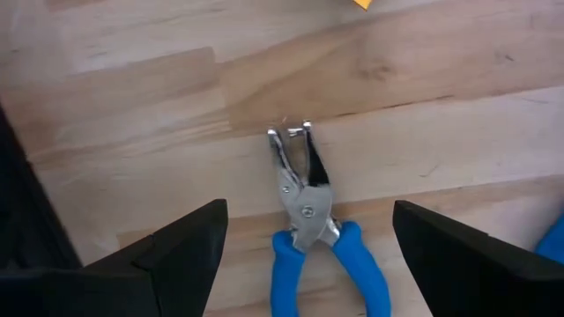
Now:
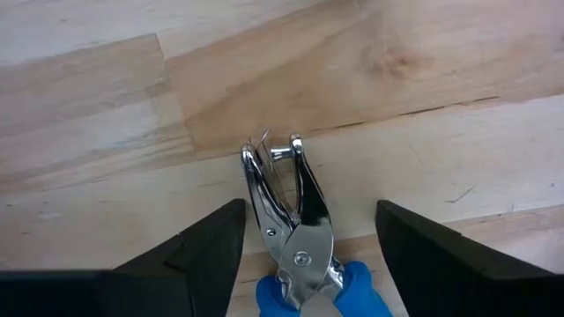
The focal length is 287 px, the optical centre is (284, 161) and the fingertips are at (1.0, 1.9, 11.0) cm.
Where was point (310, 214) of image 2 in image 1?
[317, 178]
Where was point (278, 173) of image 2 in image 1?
[293, 148]
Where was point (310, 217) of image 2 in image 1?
[317, 179]
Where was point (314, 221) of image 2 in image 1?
[318, 184]
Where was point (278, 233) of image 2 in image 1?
[291, 191]
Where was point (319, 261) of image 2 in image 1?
[321, 214]
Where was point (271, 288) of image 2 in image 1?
[285, 236]
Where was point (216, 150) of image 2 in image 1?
[249, 129]
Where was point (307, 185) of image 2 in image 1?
[316, 156]
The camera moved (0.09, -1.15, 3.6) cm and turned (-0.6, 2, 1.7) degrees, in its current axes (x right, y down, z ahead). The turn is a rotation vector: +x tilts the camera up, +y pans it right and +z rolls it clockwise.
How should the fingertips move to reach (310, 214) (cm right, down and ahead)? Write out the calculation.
Match in image 1: (317, 178)
Lens distortion: small
Corrected for the turn = (317, 178) rotated by (0.6, -2, -1.7) degrees = (307, 174)
Parallax in y = 174 − 214 = -40 px
Pixels from centre = 174 − 161 = 13 px
Depth = (focal length × move down − pixels from centre × move ahead) ÷ parallax = (287 × (-1.15) − 13 × 3.6) ÷ (-40) = (-330.05 − 46.8) ÷ (-40) = -376.85 ÷ (-40) = 9.4 cm
Right of the camera = (x − centre x) × depth ÷ focal length = (310 − 284) × 9.4 ÷ 287 = 0.9 cm
Down from the camera = (y − centre y) × depth ÷ focal length = (214 − 161) × 9.4 ÷ 287 = 1.7 cm
From the fingertips = (right, down, depth) − fingertips = (0.9, 1.7, 9.4) − (1.0, 1.9, 11.0) = (-0.1, -0.2, -1.6) cm
Between the fingers? yes
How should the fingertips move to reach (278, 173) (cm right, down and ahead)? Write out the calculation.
Match in image 1: (293, 148)
Lens distortion: small
Corrected for the turn = (293, 148) rotated by (0.6, -2, -1.7) degrees = (283, 145)
Parallax in y = 145 − 173 = -28 px
Pixels from centre = 145 − 161 = -16 px
Depth = (focal length × move down − pixels from centre × move ahead) ÷ parallax = (287 × (-1.15) − (-16) × 3.6) ÷ (-28) = (-330.05 − (-57.6)) ÷ (-28) = -272.45 ÷ (-28) = 9.7 cm
Right of the camera = (x − centre x) × depth ÷ focal length = (278 − 284) × 9.7 ÷ 287 = -0.2 cm
Down from the camera = (y − centre y) × depth ÷ focal length = (173 − 161) × 9.7 ÷ 287 = 0.4 cm
From the fingertips = (right, down, depth) − fingertips = (-0.2, 0.4, 9.7) − (1.0, 1.9, 11.0) = (-1.2, -1.5, -1.3) cm
Between the fingers? no
